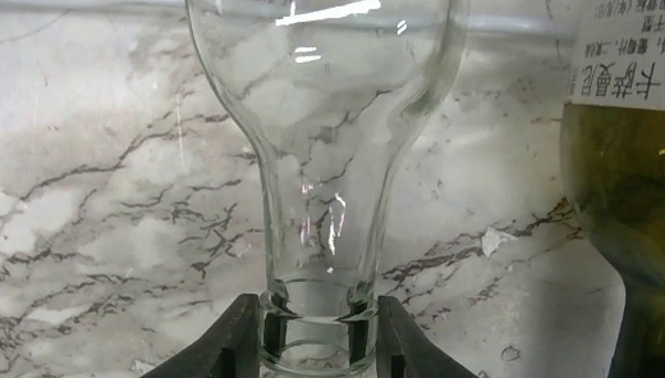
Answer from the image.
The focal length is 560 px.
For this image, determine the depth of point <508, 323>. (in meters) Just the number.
0.170
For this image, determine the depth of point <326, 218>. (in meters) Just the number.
0.166
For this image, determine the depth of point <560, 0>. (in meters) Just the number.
0.158
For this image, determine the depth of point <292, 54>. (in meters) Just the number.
0.159
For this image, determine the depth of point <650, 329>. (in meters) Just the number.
0.120
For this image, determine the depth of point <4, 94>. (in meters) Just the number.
0.178
